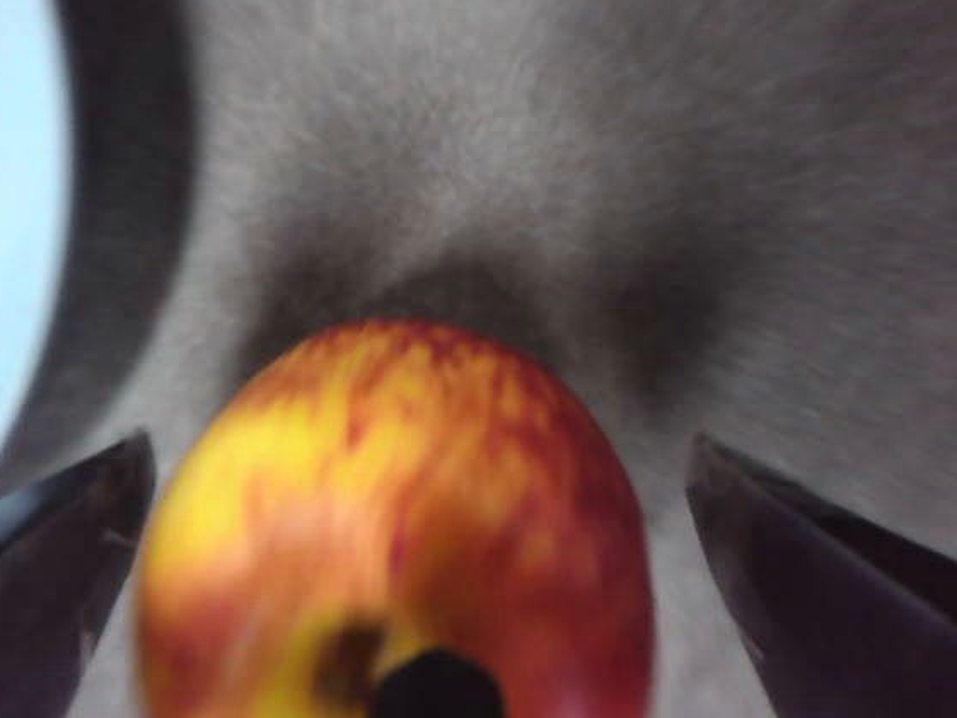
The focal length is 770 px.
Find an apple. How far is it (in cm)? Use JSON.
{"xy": [405, 495], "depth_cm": 8.4}
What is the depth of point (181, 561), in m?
0.089
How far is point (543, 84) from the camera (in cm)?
14.2
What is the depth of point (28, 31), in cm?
12.7
